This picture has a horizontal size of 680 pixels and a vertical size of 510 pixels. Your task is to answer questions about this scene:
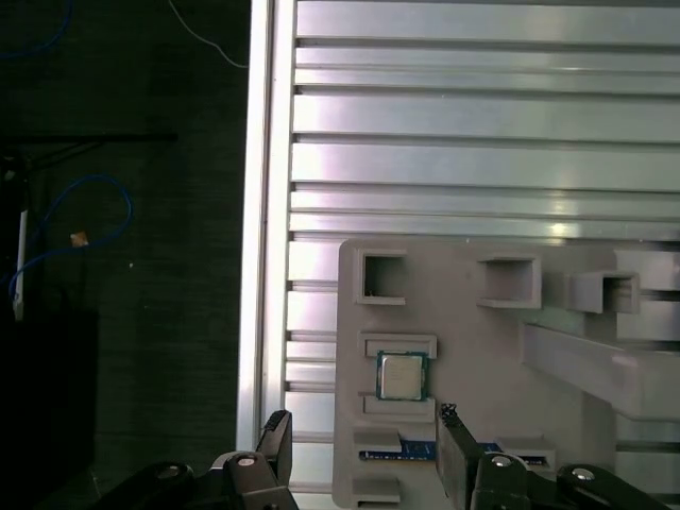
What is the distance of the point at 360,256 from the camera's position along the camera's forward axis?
29.3cm

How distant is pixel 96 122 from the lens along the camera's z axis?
48.80 inches

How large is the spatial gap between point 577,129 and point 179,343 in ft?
3.739

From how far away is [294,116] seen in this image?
0.345 metres

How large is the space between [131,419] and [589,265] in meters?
1.261

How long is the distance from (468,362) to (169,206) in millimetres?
1104

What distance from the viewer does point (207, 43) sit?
124.2 cm

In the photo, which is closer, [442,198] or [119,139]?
[442,198]

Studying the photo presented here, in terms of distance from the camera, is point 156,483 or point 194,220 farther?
point 194,220

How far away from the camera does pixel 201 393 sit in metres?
1.196

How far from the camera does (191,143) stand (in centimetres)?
123.0

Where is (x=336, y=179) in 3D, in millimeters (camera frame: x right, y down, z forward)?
(-3, -66, 342)

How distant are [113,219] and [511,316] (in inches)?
47.75

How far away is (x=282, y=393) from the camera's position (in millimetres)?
336

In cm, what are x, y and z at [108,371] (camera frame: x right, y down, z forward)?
(-66.8, 32.0, 120.1)

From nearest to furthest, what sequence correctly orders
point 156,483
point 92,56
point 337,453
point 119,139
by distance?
1. point 156,483
2. point 337,453
3. point 119,139
4. point 92,56

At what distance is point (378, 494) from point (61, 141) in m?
1.124

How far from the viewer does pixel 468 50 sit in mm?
344

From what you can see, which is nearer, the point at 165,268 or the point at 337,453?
the point at 337,453

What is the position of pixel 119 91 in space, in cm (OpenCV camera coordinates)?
(-66.0, -50.3, 124.2)

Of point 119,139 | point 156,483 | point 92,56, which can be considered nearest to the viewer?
point 156,483

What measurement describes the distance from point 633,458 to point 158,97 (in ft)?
4.443

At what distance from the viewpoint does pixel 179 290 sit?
1211mm
